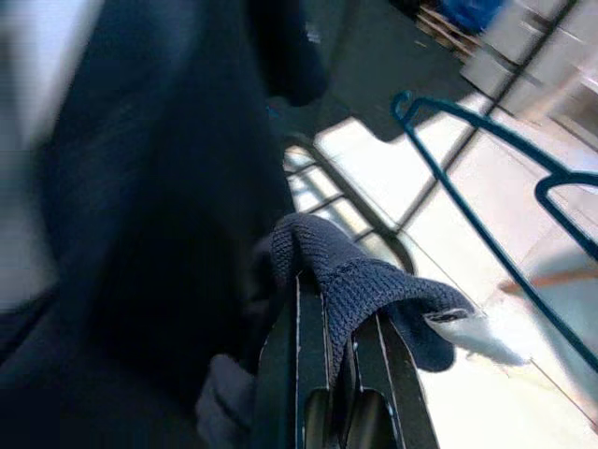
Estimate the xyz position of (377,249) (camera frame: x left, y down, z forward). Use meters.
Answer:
(-0.190, 0.061, 0.939)

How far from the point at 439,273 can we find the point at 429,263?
3.6cm

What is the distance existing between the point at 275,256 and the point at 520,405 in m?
0.977

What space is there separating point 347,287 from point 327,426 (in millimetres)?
26

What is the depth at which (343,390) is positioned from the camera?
2.79 inches

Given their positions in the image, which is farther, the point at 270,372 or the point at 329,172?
the point at 329,172

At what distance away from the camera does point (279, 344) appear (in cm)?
7.2

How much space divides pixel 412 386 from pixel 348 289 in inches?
0.85

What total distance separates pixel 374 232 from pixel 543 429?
0.579 meters

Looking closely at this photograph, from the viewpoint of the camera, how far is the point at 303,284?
8.3cm

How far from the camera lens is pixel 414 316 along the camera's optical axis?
0.089 metres

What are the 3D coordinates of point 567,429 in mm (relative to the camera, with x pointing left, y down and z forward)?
(-600, 461, 839)

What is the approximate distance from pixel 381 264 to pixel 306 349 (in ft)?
0.088

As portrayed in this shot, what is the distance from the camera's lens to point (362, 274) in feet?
0.262

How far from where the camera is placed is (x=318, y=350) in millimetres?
70

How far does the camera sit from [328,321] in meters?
0.076

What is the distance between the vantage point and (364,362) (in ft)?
0.226

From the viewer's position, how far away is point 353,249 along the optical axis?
93 millimetres

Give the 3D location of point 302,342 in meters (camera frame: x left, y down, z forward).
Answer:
(0.000, 0.022, 0.071)

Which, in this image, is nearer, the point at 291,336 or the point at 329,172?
the point at 291,336

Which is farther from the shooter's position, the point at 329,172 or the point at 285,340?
the point at 329,172
